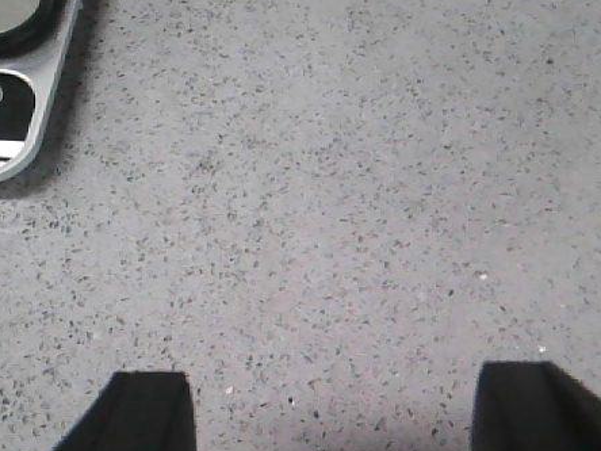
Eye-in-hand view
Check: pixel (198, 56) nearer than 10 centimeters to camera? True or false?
false
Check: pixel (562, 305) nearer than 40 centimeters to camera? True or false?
true
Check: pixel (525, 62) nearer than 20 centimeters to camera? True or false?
false
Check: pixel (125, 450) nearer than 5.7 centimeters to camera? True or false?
false
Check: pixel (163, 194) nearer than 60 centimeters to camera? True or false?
true
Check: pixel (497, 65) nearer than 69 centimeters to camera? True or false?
true
